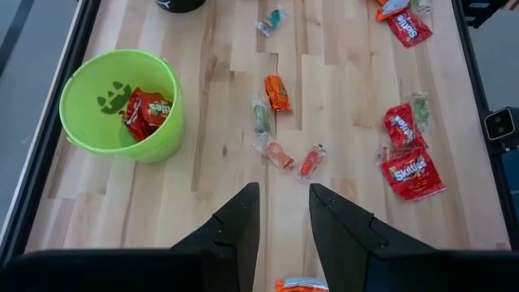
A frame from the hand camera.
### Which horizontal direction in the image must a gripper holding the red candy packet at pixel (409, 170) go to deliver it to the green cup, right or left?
left

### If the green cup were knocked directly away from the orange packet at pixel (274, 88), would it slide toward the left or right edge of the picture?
left

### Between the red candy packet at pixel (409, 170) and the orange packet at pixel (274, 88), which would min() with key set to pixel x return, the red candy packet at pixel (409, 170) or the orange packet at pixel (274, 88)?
the orange packet

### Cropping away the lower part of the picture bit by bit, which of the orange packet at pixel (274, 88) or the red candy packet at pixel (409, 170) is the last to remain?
the orange packet

